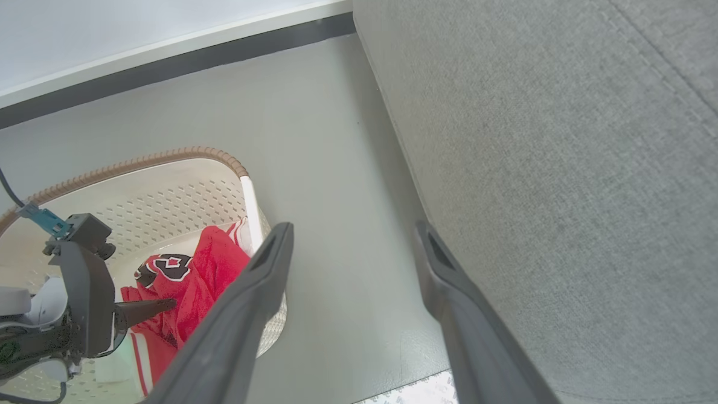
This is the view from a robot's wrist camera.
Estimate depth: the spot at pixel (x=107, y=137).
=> 55.1 cm
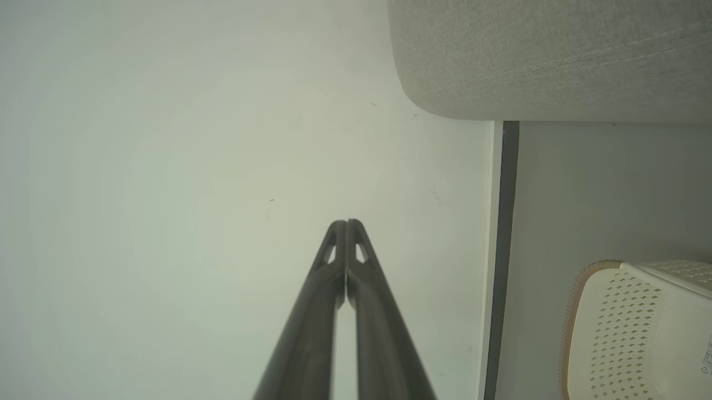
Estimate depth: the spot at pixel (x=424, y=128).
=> 60.4 cm
